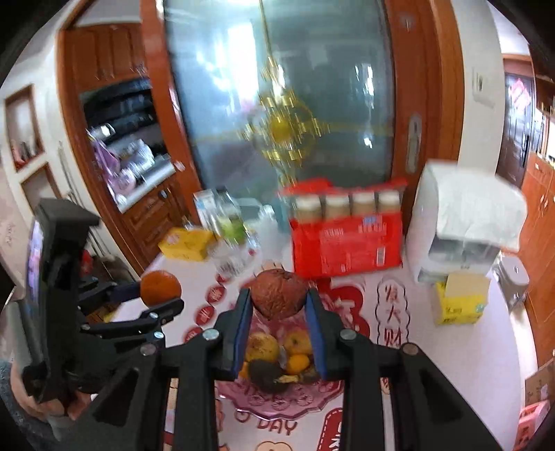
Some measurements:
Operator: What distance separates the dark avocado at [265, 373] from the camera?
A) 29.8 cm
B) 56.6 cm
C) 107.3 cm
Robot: A) 29.8 cm
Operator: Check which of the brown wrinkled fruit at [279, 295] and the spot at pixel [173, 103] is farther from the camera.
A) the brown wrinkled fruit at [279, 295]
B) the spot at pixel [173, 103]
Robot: B) the spot at pixel [173, 103]
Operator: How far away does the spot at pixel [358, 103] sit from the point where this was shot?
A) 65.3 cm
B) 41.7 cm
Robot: B) 41.7 cm
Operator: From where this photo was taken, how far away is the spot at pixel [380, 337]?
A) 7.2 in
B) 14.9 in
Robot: B) 14.9 in
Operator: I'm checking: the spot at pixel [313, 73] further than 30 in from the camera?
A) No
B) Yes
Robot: A) No
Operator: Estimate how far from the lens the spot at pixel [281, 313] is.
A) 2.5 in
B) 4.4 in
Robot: B) 4.4 in
